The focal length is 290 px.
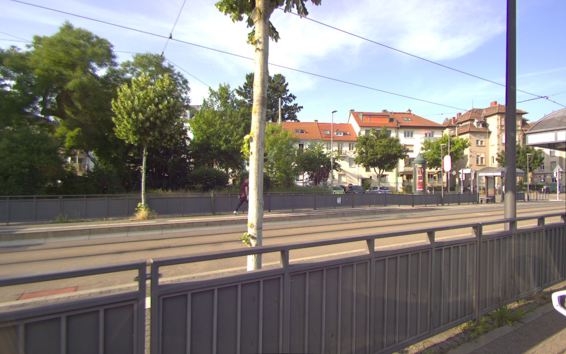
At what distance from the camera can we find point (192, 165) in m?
28.1

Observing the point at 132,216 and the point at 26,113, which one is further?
the point at 26,113

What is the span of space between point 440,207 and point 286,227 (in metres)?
11.7

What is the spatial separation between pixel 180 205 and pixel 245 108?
1161cm

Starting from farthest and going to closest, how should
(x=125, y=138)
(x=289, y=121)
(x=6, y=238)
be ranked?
(x=289, y=121)
(x=125, y=138)
(x=6, y=238)

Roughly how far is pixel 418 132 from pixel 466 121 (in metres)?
12.0

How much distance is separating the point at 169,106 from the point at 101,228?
5.26 meters

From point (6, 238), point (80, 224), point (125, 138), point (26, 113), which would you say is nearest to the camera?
point (6, 238)

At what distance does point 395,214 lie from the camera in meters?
14.8

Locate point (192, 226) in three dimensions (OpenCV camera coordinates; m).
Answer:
(-3.24, 1.59, 10.18)

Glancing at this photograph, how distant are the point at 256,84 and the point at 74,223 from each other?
981cm

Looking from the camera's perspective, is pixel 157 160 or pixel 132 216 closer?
pixel 132 216

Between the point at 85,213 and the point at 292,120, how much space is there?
174 feet

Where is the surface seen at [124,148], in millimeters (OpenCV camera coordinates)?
(-13252, -2423, 23937)

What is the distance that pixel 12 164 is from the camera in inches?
604

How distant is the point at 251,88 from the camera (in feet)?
6.84

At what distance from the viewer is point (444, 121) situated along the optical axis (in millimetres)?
65902

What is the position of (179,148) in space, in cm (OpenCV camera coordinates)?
(-977, -272, 2673)

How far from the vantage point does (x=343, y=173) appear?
58198 millimetres

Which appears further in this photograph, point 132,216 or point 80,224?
point 132,216

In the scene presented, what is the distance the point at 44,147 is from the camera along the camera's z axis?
54.7 ft

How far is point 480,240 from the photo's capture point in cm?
648

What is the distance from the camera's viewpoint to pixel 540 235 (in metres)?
3.55
